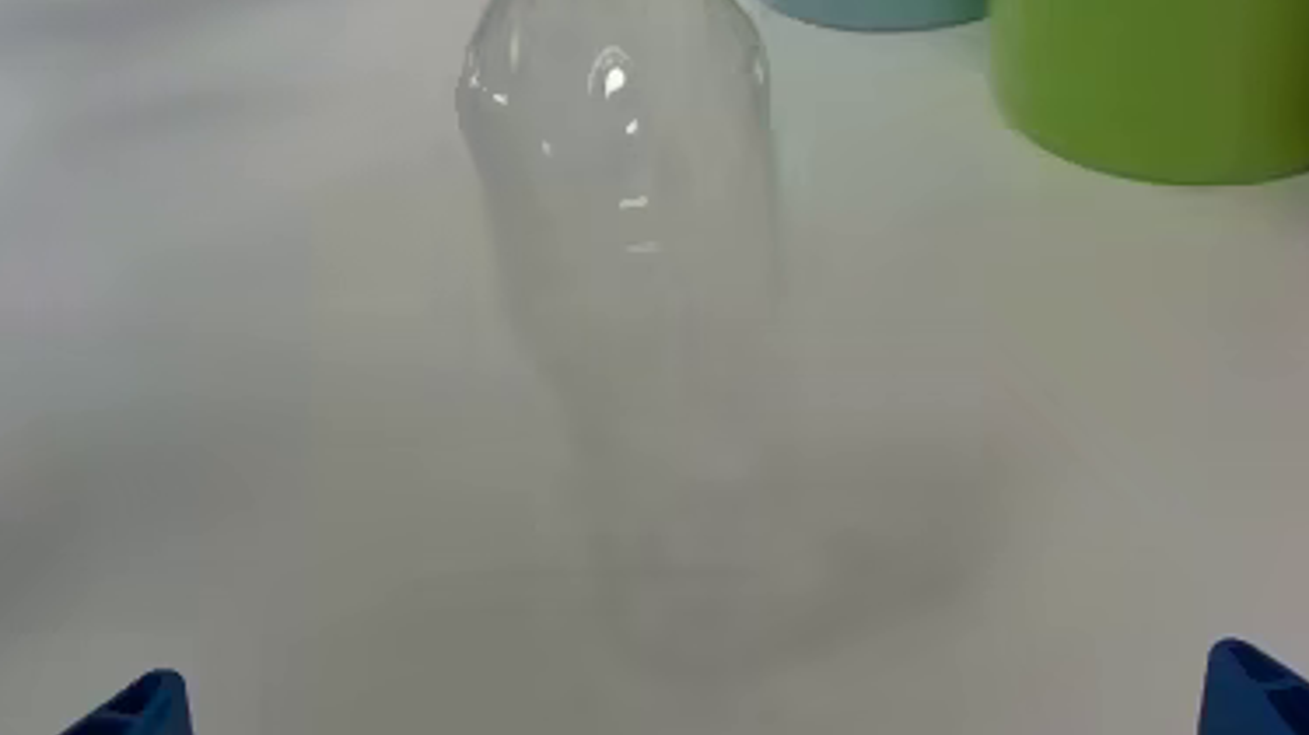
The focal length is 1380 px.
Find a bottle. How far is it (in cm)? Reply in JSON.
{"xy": [614, 124], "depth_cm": 25.4}
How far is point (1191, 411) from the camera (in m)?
0.396
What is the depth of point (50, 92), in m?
0.641
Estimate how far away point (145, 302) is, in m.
0.498
